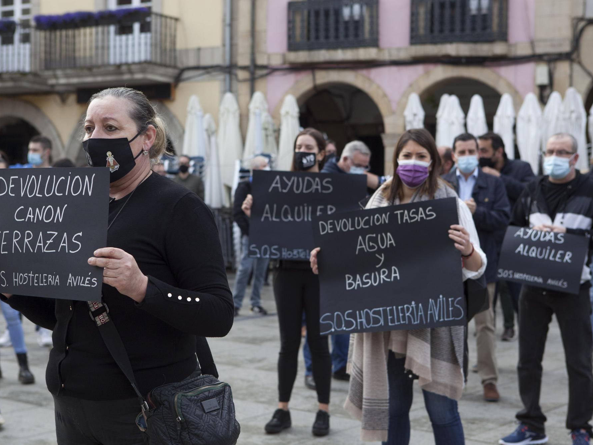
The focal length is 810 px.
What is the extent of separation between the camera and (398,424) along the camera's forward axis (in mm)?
3998

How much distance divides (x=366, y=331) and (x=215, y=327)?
1544 millimetres

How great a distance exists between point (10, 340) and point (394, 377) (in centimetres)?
514

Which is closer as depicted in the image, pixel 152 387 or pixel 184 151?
pixel 152 387

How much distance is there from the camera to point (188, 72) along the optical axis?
18.6 meters

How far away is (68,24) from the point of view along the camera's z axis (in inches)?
752

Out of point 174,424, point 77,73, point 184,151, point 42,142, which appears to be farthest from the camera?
point 77,73

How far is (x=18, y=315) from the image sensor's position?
7.18m

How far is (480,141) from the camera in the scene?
25.9 ft

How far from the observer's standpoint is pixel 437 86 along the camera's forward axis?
17314mm

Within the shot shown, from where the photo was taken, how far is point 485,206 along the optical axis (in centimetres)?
672

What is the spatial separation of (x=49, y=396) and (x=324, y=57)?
12.4 m

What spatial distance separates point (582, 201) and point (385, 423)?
7.13ft

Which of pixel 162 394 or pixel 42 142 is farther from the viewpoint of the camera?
pixel 42 142

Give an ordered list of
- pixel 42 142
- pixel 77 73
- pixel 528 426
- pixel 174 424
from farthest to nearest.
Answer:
pixel 77 73
pixel 42 142
pixel 528 426
pixel 174 424

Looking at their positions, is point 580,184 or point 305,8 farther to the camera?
point 305,8

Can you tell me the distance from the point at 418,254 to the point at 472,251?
26 centimetres

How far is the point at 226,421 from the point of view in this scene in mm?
2560

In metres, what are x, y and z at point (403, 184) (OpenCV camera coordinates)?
(0.57, -0.20, 4.29)

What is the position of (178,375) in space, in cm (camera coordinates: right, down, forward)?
(-38, 50, 262)

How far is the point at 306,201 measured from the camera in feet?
20.0

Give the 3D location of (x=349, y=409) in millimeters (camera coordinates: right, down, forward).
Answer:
(274, 960, 4159)

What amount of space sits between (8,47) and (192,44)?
492 cm
